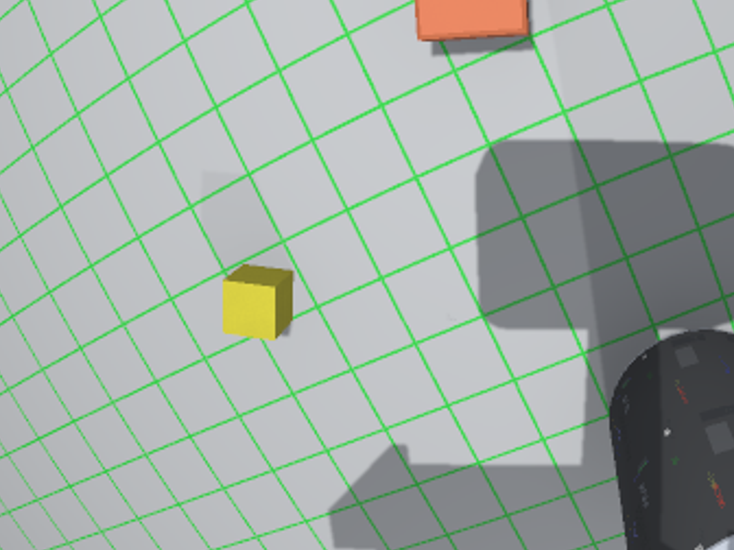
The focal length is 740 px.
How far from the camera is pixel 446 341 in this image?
0.263 m

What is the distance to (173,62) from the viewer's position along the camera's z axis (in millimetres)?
256

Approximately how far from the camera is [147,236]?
27.8 centimetres

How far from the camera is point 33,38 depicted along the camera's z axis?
0.871 feet

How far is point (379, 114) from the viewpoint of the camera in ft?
0.802

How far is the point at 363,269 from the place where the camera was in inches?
10.31

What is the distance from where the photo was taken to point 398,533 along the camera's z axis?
0.960ft
